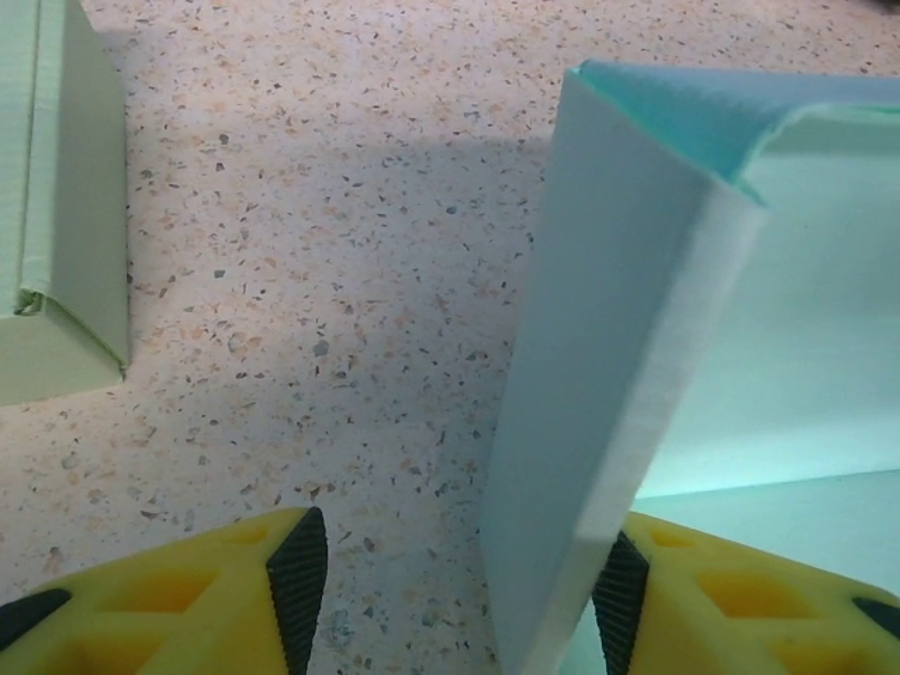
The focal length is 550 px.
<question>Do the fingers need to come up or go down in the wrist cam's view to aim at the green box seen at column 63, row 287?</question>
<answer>Up.</answer>
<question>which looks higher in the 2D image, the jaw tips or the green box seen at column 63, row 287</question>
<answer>The green box seen at column 63, row 287.</answer>
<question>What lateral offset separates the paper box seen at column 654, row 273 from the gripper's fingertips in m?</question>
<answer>Right by 0.020 meters.</answer>
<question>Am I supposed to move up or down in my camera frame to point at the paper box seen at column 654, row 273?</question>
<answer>Up.</answer>
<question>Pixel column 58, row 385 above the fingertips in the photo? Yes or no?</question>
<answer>Yes.</answer>
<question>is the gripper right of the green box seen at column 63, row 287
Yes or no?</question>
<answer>Yes.</answer>
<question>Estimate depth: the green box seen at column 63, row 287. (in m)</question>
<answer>0.115 meters.</answer>
